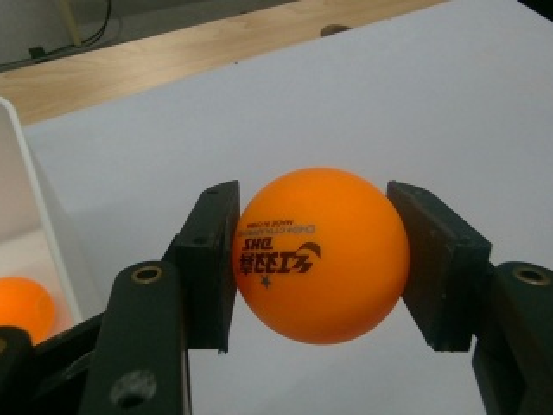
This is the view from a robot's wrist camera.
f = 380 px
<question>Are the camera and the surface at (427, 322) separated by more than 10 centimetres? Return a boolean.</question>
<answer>false</answer>
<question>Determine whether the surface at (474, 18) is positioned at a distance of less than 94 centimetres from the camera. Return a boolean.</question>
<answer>true</answer>
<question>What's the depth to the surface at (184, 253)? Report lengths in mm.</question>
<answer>76 millimetres</answer>
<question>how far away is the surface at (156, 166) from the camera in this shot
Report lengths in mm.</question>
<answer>283 millimetres</answer>
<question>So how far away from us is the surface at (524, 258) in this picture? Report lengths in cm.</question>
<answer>27.0 centimetres</answer>
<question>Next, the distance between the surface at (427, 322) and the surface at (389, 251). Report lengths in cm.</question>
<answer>1.7 centimetres</answer>
